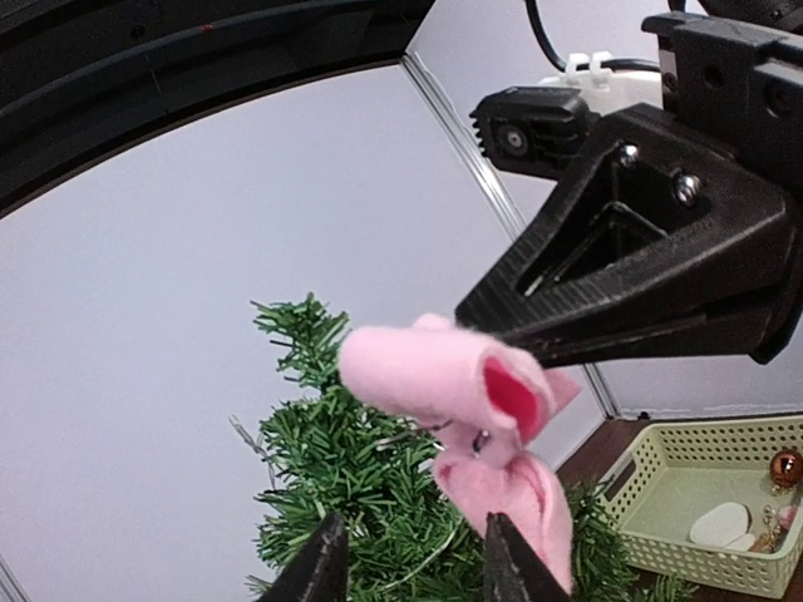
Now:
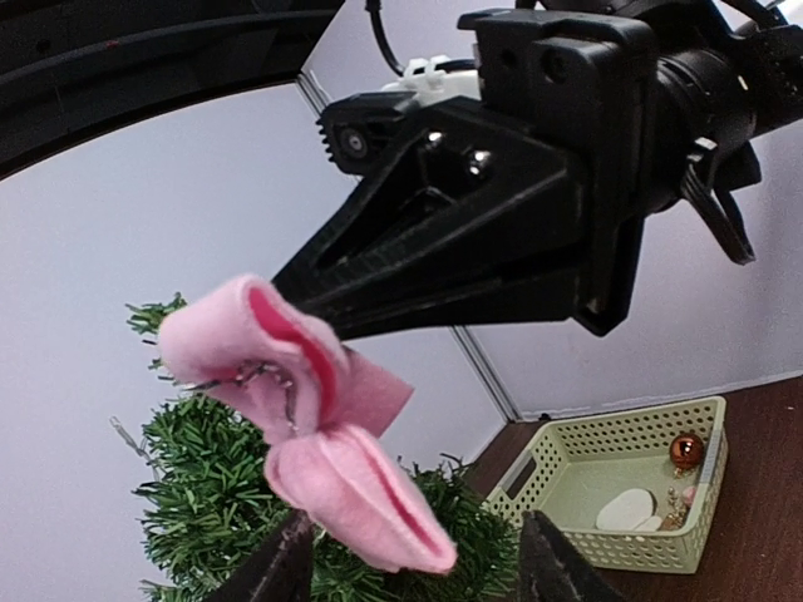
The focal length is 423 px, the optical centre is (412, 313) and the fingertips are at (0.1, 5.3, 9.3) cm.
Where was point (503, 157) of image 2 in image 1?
[715, 186]
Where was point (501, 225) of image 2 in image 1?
[720, 264]
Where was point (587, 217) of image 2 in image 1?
[792, 258]
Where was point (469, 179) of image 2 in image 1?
[675, 205]
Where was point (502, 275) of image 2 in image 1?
[707, 311]
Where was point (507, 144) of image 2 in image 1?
[717, 172]
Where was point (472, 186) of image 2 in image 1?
[678, 212]
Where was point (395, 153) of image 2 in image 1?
[590, 165]
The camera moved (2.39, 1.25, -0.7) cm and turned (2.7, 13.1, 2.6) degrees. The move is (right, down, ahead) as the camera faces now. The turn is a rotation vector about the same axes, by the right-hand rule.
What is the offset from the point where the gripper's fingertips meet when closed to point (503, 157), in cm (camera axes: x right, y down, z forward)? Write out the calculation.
In image 1: (715, 186)
Lens distortion: too large to triangulate
Estimated depth ~ 9.2 cm
Right of the camera ~ 2.1 cm
Down from the camera ~ -3.6 cm
From the fingertips = (right, down, depth) - fingertips = (2.1, -3.6, 9.2) - (0.1, 5.3, 9.3) = (2.0, -8.9, -0.1) cm
Between the fingers? no
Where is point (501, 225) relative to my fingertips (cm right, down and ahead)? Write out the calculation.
In image 1: (720, 264)
Lens distortion: too large to triangulate
Estimated depth ~ 8.7 cm
Right of the camera = (x - centre x) * depth / focal length = (501 - 412) * 8.7 / 423 = 1.8 cm
Down from the camera = (y - centre y) * depth / focal length = (225 - 313) * 8.7 / 423 = -1.8 cm
From the fingertips = (right, down, depth) - fingertips = (1.8, -1.8, 8.7) - (0.1, 5.3, 9.3) = (1.7, -7.1, -0.6) cm
Between the fingers? no
